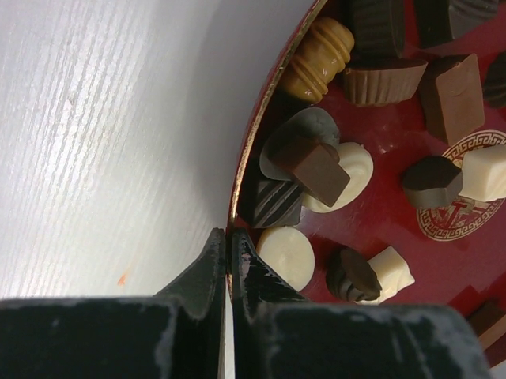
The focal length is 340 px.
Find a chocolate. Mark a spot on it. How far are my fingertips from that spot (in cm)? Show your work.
Where the fingertips would meet: pixel (230, 233), depth ≈ 14.9 cm
Chocolate: pixel (381, 82), depth ≈ 13.2 cm
Ahead = object depth − fingertip depth = 13.2 − 14.9 = -1.7 cm
Right of the fingertips ≈ 5.9 cm
Down from the fingertips ≈ -6.0 cm
Total distance = √(ahead² + right² + down²) = √((-1.7)² + 5.9² + (-6.0)²) = 8.6 cm
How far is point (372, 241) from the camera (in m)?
0.187
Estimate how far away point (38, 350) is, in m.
0.031
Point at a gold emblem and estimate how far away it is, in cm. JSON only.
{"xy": [447, 223], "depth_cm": 19.7}
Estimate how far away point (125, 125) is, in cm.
15.9
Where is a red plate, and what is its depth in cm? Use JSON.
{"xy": [481, 250], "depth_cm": 21.6}
